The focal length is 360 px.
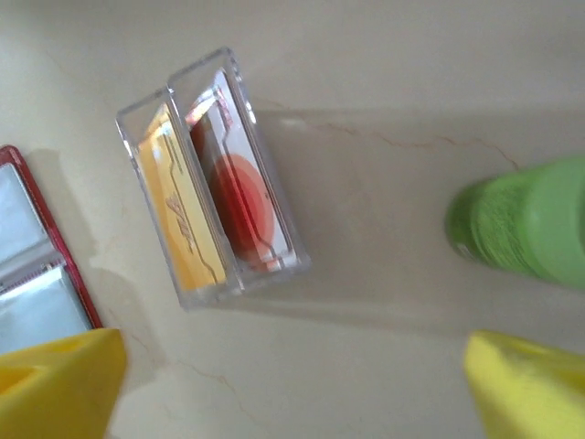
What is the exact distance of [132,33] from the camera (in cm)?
22.1

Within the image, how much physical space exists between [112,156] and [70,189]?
0.034 meters

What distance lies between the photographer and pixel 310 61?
212mm

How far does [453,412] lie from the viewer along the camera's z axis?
7.95 inches

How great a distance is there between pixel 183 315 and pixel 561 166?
19.7cm

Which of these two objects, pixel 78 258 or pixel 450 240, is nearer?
pixel 450 240

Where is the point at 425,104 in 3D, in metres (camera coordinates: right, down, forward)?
(0.078, -0.066, 0.207)

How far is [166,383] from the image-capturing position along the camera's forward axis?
21.5cm

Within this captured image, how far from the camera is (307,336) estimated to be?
20.9 cm

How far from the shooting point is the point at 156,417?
0.705 ft

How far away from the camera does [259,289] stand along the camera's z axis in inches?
8.34

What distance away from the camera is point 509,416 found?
76 mm

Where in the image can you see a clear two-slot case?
(211,210)

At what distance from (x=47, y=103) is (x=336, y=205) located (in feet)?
0.631

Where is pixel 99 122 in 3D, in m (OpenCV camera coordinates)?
(-0.119, -0.061, 0.222)
